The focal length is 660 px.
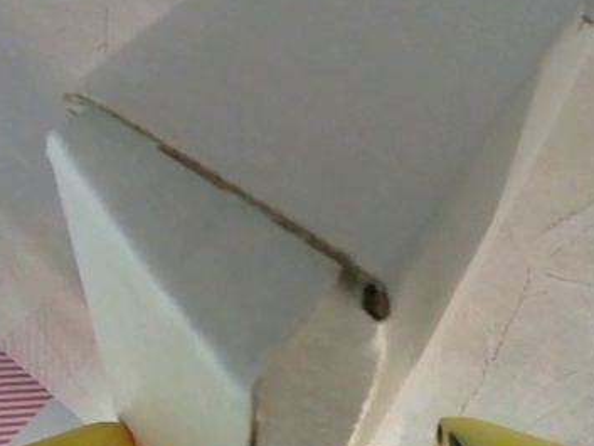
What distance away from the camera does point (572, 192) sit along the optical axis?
0.184 metres

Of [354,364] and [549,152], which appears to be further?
[549,152]

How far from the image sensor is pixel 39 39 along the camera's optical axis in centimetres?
27.8

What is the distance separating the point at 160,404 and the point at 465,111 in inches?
1.69

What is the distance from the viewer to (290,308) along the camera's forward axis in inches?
2.04

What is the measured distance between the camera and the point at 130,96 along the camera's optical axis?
6.3 cm

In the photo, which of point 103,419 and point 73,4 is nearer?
point 73,4

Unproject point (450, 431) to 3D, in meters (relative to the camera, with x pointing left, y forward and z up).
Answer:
(-0.020, 0.087, -0.027)

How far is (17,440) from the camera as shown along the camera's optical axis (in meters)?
0.712

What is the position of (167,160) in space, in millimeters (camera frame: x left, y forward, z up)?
(12, 60, 6)

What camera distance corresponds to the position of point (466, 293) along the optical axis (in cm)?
23.4

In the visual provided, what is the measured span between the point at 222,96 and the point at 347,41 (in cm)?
1.5

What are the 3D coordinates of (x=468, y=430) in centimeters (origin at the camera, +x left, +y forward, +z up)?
(-2.2, 8.5, -2.6)

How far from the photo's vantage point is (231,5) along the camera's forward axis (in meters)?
0.072

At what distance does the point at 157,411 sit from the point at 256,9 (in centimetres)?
4.5

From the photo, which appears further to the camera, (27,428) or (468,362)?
(27,428)

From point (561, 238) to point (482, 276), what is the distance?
3.5 cm

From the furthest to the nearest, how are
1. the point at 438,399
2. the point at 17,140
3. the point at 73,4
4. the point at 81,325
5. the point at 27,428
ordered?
the point at 27,428, the point at 81,325, the point at 17,140, the point at 438,399, the point at 73,4

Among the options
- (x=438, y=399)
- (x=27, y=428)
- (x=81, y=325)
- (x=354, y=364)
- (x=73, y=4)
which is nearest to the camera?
(x=354, y=364)

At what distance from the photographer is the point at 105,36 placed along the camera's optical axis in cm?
25.2

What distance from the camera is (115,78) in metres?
0.064

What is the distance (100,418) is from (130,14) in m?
0.499

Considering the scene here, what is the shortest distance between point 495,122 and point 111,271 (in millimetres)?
39
